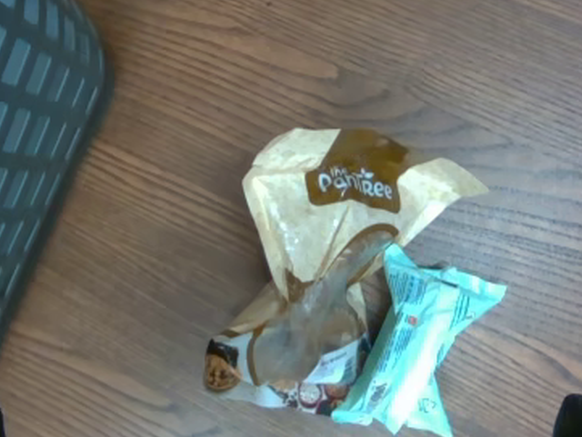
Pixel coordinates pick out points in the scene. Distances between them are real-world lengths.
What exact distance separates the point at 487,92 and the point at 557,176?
0.248 ft

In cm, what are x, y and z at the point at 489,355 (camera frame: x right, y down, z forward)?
(14.1, 9.8, 37.4)

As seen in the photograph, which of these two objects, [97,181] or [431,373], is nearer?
[431,373]

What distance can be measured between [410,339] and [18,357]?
0.316 metres

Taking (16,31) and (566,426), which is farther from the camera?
(16,31)

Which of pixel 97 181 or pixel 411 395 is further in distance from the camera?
pixel 97 181

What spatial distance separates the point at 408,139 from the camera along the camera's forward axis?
38.3 centimetres

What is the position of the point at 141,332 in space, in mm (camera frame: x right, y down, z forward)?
(-118, 90, 405)

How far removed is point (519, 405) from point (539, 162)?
0.172m

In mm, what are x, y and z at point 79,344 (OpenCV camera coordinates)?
(-170, 101, 411)

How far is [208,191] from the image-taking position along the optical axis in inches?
15.76

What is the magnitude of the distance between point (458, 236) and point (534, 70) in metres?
0.126

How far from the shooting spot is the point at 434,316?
1.082 feet

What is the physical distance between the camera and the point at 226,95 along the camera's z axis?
40.0 cm

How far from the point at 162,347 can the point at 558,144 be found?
1.069ft

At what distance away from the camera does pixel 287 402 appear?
1.119ft

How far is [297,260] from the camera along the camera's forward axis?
0.309 metres

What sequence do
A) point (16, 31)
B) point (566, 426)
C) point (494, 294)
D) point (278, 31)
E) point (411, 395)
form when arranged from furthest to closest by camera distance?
point (278, 31), point (494, 294), point (411, 395), point (16, 31), point (566, 426)

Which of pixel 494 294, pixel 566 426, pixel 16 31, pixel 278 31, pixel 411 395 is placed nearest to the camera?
pixel 566 426

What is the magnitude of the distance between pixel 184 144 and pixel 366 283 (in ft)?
0.569

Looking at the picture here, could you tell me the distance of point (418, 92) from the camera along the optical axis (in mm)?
382

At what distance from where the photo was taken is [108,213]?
410 millimetres

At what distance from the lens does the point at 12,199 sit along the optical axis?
1.025ft
